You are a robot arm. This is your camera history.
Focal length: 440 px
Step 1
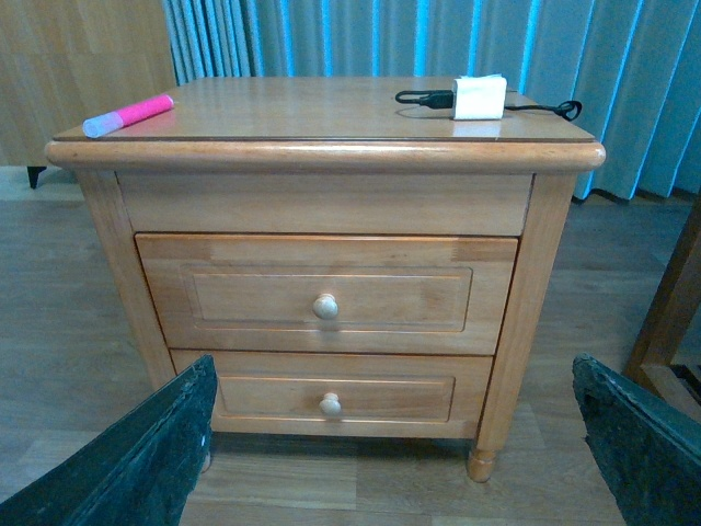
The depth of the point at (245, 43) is one hundred thirty-nine centimetres.
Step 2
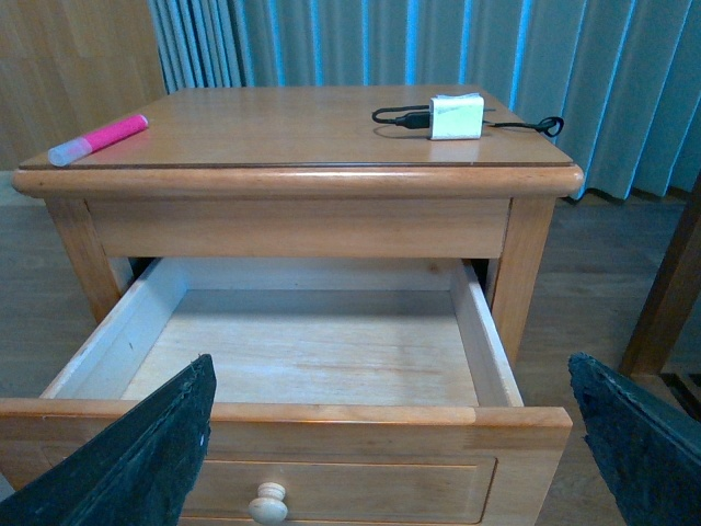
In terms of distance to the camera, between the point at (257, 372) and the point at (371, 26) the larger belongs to the point at (371, 26).
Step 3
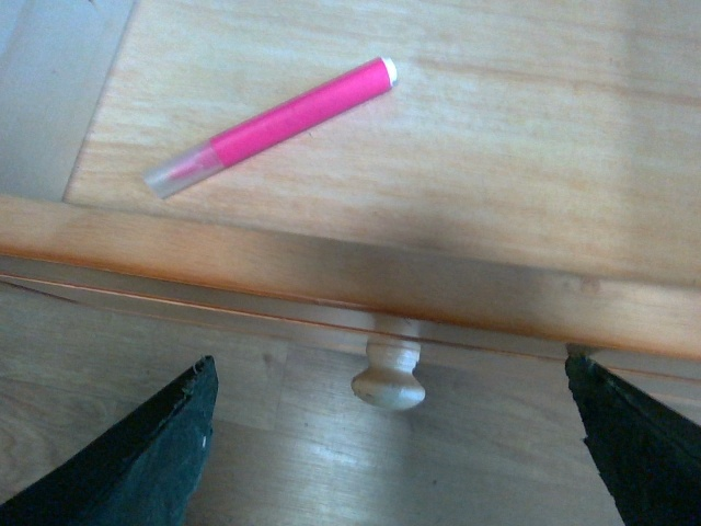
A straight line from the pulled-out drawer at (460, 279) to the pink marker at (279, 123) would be fifteen centimetres long.
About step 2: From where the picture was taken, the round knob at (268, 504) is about twenty-seven centimetres away.
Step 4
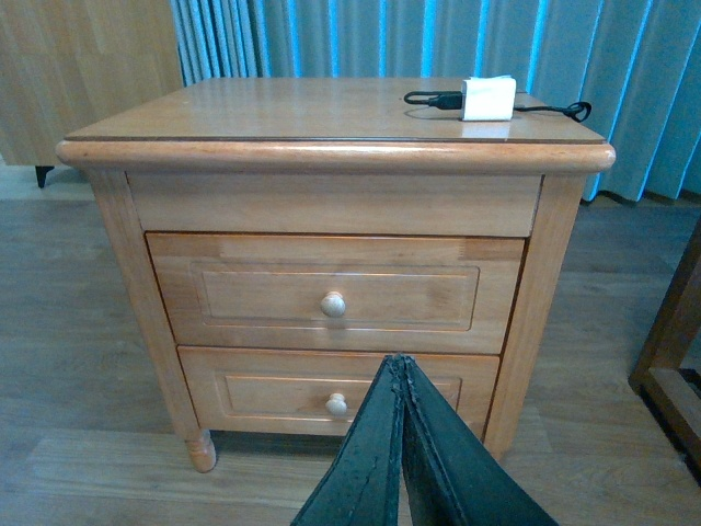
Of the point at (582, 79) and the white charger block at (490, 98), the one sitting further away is the point at (582, 79).
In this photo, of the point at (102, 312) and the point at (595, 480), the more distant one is the point at (102, 312).
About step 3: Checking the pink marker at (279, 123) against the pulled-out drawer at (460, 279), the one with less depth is the pulled-out drawer.
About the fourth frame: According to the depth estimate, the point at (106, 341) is ninety-three centimetres from the camera.
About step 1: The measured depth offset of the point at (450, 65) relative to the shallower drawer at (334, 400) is ninety-four centimetres.
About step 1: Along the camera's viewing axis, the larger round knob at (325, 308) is forty-four centimetres out.
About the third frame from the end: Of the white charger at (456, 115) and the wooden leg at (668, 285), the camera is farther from the wooden leg.
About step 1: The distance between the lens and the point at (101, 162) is thirty-seven centimetres.
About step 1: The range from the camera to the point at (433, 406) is fifty-four centimetres.
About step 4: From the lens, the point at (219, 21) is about one hundred thirty-four centimetres away.
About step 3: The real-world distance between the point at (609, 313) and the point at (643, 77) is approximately nineteen centimetres.
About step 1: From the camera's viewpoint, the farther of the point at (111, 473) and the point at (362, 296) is the point at (362, 296).
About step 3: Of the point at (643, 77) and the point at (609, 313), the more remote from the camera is the point at (643, 77).
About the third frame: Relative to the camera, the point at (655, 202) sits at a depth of twenty centimetres.
